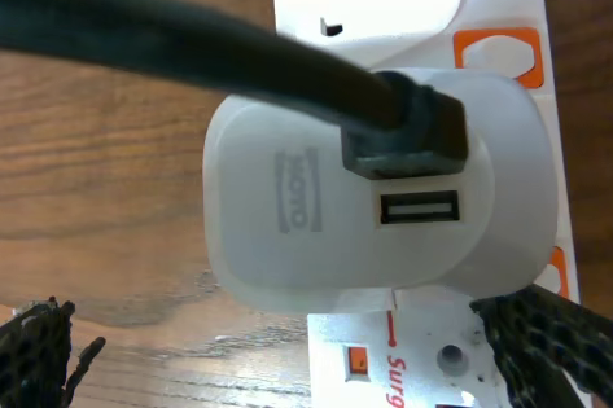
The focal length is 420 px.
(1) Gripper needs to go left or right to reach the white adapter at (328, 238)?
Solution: Right
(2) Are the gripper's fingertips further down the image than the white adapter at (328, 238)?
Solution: Yes
